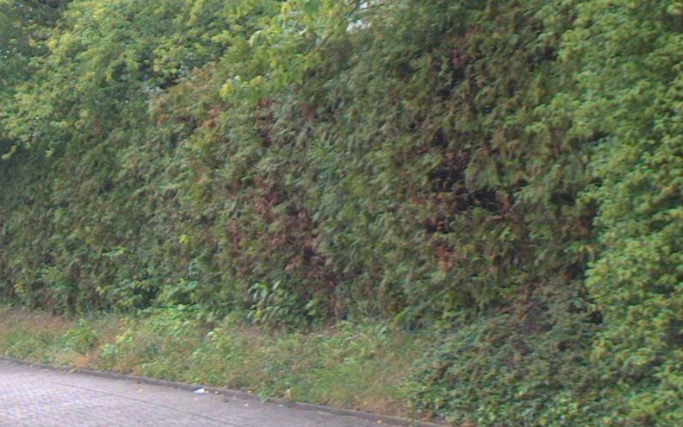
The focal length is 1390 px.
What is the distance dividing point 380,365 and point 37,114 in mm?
6999

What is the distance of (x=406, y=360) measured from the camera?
10840mm

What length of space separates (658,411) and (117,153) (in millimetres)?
10261

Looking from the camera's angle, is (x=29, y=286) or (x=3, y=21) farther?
(x=29, y=286)

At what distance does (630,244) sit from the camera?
796 centimetres

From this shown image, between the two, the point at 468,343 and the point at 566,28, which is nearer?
the point at 566,28

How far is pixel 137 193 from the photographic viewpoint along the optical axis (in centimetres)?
1644

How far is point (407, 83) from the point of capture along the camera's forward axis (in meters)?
10.2

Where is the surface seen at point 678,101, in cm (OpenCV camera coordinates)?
(174, -55, 755)

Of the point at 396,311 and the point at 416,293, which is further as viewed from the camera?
the point at 396,311

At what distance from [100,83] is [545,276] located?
341 inches

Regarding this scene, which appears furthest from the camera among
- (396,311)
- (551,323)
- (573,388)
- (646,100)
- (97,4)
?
(97,4)

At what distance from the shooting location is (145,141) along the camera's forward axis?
16.4 m

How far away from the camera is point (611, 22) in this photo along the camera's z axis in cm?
769

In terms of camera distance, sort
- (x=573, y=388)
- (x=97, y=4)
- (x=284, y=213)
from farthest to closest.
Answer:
(x=97, y=4)
(x=284, y=213)
(x=573, y=388)

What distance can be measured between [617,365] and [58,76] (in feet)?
39.8

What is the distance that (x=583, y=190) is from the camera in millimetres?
8980

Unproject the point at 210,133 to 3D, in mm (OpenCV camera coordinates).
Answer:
(-1326, -777, 14118)

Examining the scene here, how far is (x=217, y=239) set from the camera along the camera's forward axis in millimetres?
14187

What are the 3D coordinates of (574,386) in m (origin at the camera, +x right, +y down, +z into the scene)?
(1.37, 0.97, 8.43)

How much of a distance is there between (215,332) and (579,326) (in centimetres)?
639

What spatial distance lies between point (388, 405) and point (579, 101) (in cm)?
270

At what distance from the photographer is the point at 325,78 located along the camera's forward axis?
40.1ft
